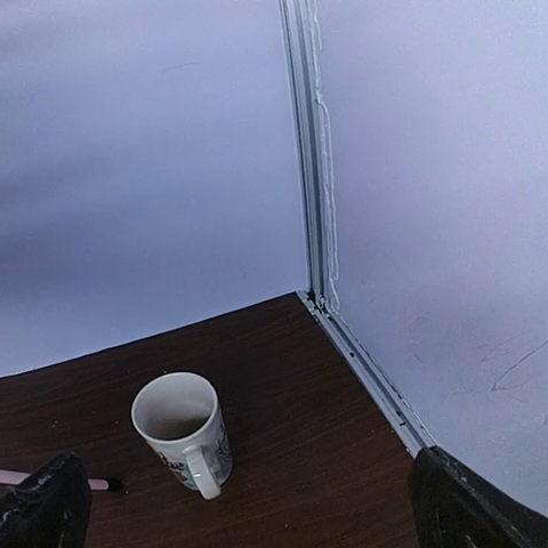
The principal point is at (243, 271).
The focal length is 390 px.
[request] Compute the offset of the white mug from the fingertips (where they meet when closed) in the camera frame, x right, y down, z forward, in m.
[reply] (-0.079, 0.107, 0.329)
